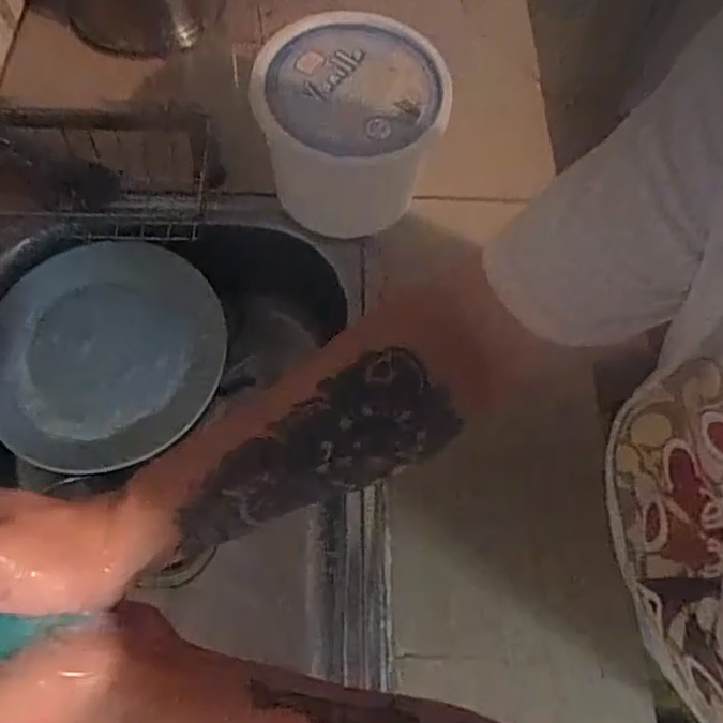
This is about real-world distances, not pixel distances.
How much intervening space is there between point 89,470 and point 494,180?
607mm

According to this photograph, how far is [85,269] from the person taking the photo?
2.013 feet

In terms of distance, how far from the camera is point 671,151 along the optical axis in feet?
0.88

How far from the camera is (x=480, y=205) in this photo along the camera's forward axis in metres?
0.63

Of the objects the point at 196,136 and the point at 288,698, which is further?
the point at 196,136

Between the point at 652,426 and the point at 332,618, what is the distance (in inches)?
10.76

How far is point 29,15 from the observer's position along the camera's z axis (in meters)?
0.69

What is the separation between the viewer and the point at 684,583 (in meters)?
0.37

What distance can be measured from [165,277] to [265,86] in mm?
227

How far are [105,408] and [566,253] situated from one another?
0.43 metres

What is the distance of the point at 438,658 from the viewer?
463 mm

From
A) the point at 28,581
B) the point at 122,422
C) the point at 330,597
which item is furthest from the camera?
the point at 122,422

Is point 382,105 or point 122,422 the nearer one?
point 382,105

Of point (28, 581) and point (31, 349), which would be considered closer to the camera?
point (28, 581)

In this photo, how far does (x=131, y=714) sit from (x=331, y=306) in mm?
462

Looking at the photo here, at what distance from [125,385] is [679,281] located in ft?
1.55

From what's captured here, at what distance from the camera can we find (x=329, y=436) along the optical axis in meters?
0.34

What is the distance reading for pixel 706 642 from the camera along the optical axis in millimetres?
345

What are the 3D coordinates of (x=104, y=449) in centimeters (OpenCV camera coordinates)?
(-22.5, 7.6, 55.1)

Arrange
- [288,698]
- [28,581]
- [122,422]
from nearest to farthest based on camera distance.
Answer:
[28,581], [288,698], [122,422]

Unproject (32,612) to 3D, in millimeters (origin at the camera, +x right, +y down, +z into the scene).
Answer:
(-152, 115, 292)

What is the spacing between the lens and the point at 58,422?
0.56 m

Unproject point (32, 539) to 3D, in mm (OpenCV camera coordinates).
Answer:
(-151, 81, 289)
